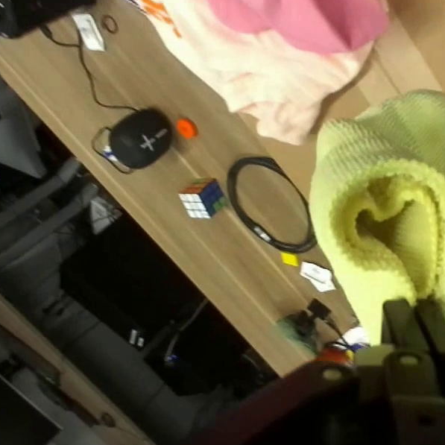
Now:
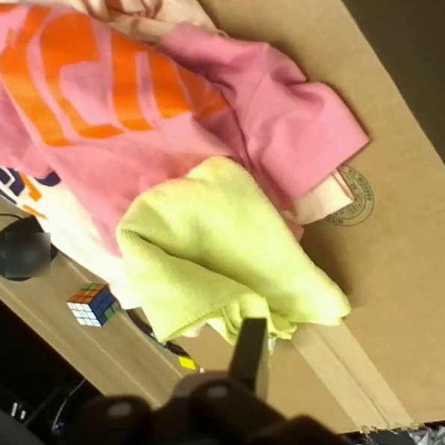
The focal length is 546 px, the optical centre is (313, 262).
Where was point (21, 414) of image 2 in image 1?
[139, 342]
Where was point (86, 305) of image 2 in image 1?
[196, 196]
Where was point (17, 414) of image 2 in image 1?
[135, 341]
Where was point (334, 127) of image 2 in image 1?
out of view
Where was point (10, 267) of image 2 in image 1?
[129, 153]
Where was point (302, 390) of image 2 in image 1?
hidden
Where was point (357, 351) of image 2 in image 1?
out of view
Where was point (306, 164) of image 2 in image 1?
out of view
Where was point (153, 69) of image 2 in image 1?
out of view
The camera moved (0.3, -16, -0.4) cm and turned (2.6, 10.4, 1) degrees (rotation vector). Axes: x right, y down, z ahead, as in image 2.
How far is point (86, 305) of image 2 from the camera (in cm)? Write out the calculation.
Match in image 1: (196, 196)
Lens distortion: small
With the camera's turn undone = (196, 196) rotated by (-2.6, -10.4, -1) degrees = (87, 221)
Disparity in y = 221 − 305 = -84 px
Pixels from centre = 221 − 262 = -41 px
Depth = (focal length × move down − pixels from centre × move ahead) ÷ disparity = (546 × (-16) − (-41) × (-0.4)) ÷ (-84) = (-8736 − 16.4) ÷ (-84) = -8752.4 ÷ (-84) = 104.2 cm
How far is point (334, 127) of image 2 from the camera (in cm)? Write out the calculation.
Match in image 1: out of view, so can't triangulate
Depth ≈ 33.2 cm
